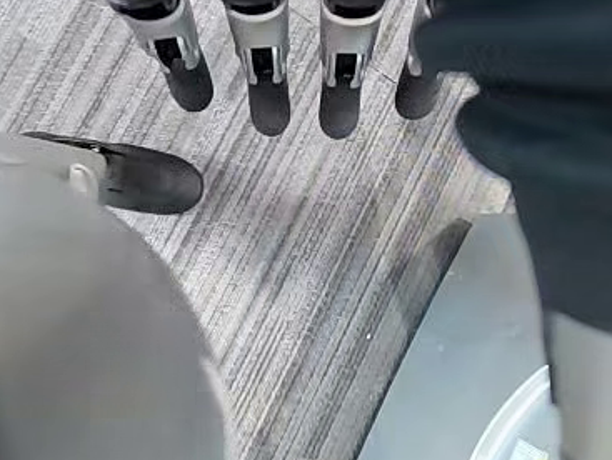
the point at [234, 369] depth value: 23 inches.
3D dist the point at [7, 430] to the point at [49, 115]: 19 inches.
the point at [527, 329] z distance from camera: 19 inches.
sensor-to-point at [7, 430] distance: 5 inches.
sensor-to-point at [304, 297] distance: 23 inches.
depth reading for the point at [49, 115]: 21 inches.
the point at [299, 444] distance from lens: 23 inches.
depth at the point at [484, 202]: 25 inches.
